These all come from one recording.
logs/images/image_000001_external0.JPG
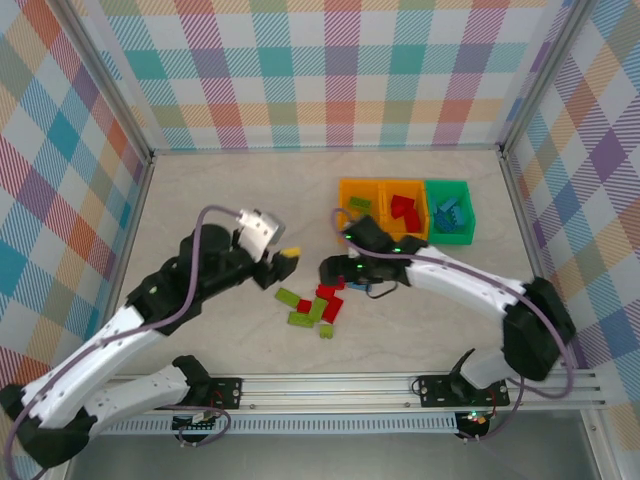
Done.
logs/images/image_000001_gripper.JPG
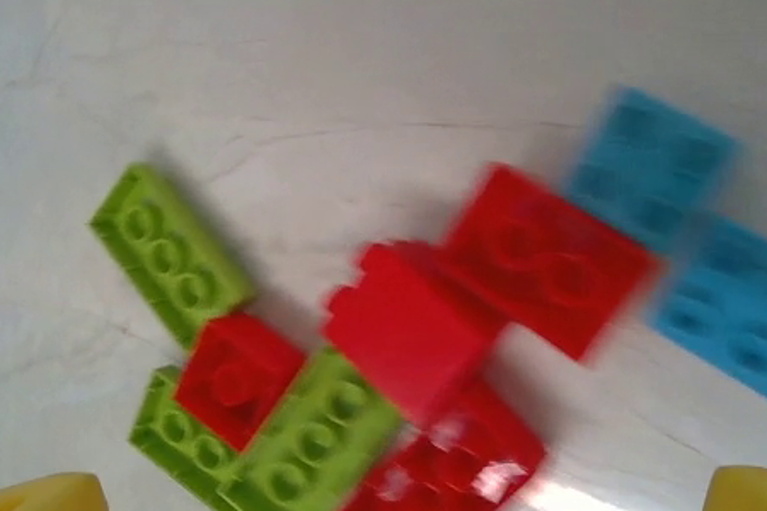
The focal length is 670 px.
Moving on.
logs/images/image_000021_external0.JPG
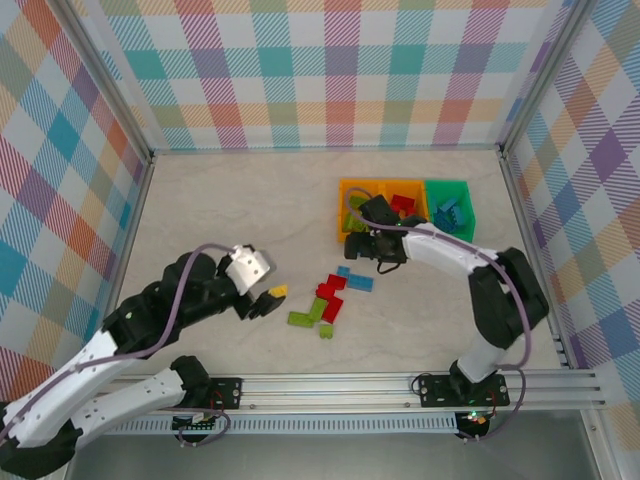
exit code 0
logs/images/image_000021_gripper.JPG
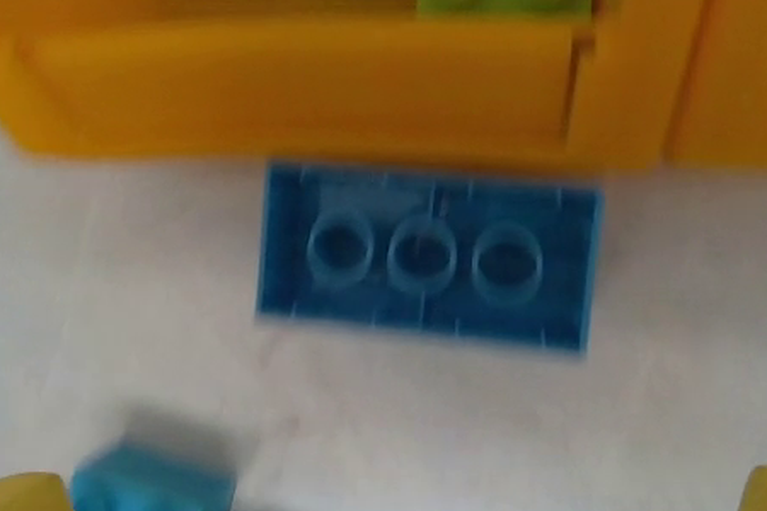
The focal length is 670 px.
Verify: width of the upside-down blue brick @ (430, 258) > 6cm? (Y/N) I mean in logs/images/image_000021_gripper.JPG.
N
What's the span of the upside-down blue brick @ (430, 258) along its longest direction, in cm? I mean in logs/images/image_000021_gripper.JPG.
6.3cm
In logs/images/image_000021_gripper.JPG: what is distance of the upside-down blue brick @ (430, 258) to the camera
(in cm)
12.9cm
